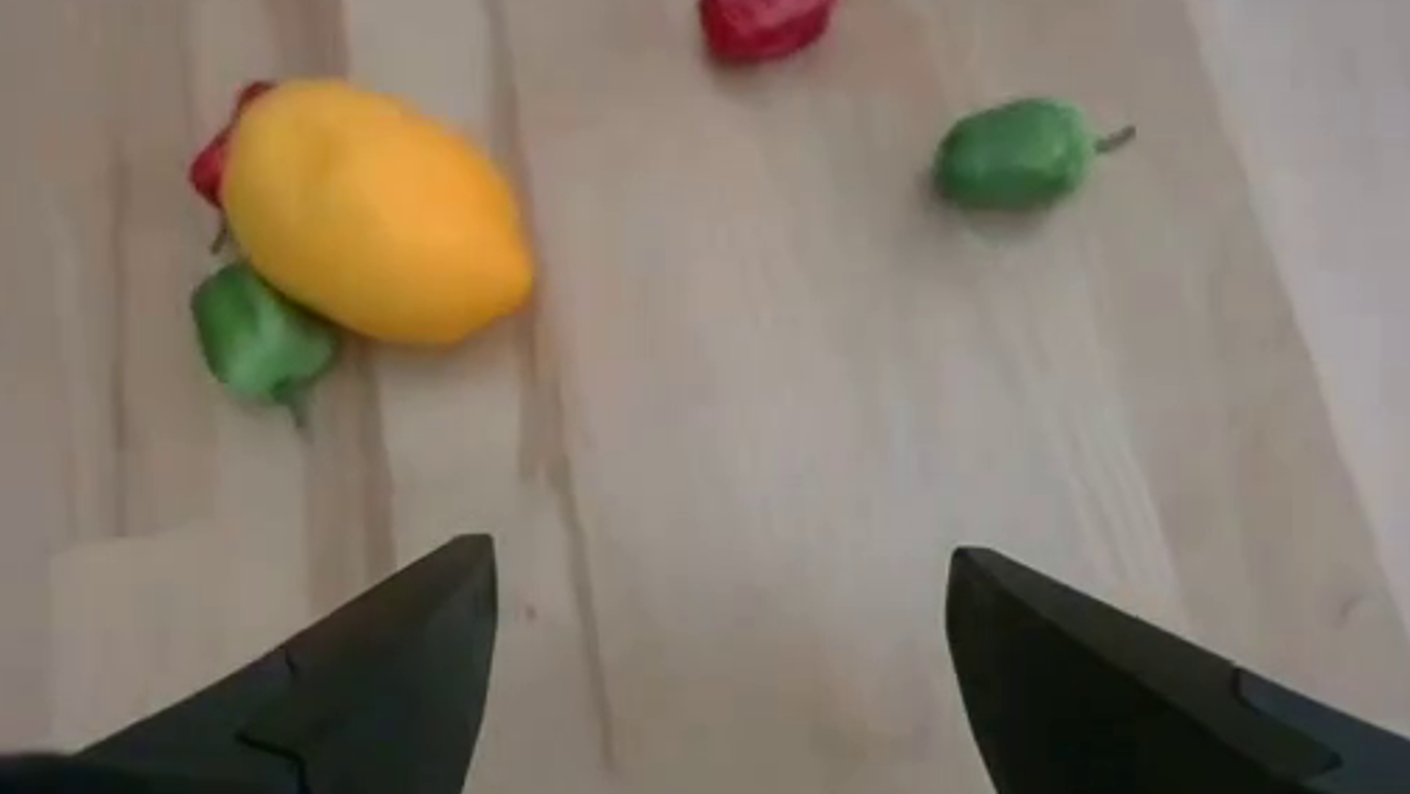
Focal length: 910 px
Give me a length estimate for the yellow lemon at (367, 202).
Approx. 2.9 inches
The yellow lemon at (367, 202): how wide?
Approx. 2.0 inches
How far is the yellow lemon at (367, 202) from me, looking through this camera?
Approx. 7.7 inches
